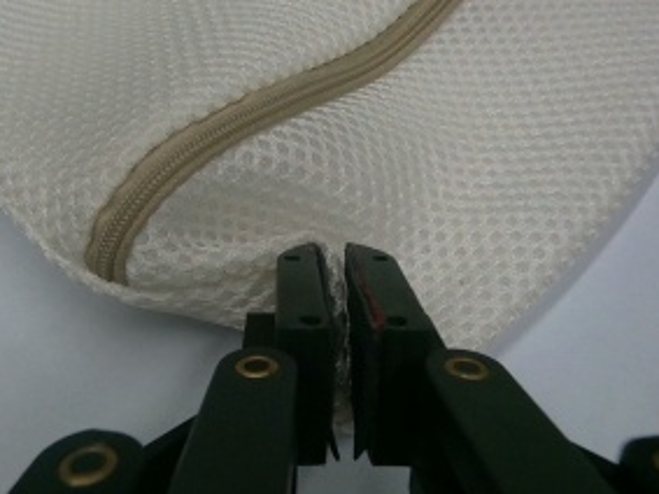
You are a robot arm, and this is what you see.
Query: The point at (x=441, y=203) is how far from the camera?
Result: 133 millimeters
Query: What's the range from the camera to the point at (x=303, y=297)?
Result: 83 millimeters
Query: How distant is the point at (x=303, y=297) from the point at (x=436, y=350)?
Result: 23 millimeters
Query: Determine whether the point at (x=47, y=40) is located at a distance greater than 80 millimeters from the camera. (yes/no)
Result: Yes
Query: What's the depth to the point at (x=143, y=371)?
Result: 106 millimeters
